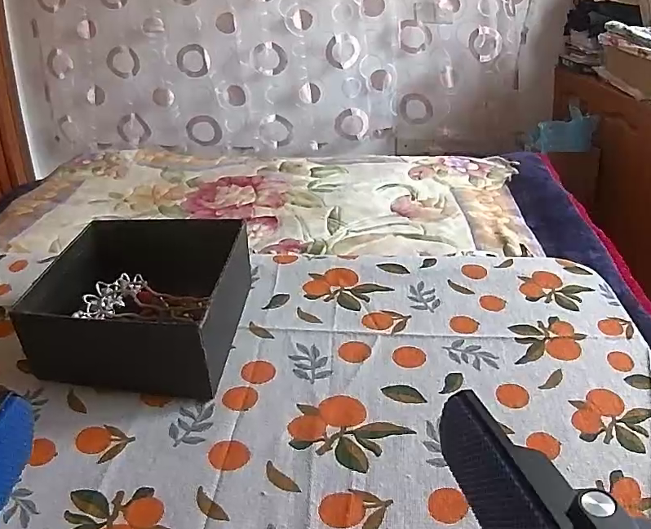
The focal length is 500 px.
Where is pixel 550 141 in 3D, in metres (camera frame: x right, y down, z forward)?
(0.837, -0.435, 1.675)

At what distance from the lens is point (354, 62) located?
1.991m

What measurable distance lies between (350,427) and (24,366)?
0.221m

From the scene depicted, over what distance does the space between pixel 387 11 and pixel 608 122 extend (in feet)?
3.220

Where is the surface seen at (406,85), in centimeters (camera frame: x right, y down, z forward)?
(36.4, -75.1, 203.0)

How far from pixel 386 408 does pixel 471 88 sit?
2.009m

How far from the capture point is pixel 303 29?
1.920 m

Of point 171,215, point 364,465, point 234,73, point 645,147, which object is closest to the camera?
point 364,465

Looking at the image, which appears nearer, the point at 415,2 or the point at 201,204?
the point at 201,204

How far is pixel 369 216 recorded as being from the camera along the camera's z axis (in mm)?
1133

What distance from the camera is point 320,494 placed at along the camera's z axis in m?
0.226

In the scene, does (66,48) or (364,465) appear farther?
(66,48)

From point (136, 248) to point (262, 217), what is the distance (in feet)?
2.522

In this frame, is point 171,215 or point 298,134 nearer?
point 171,215

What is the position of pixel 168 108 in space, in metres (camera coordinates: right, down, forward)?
(-0.677, -0.690, 2.067)

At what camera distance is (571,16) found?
181.4 cm

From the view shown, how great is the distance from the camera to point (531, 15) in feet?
6.076

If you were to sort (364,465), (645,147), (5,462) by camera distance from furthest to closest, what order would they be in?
(645,147), (364,465), (5,462)

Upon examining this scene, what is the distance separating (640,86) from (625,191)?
1.196ft

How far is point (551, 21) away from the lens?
1860 millimetres

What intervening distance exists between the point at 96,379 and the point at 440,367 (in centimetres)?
21.1

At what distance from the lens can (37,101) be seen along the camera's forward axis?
2.004 metres

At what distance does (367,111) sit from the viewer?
2.095m
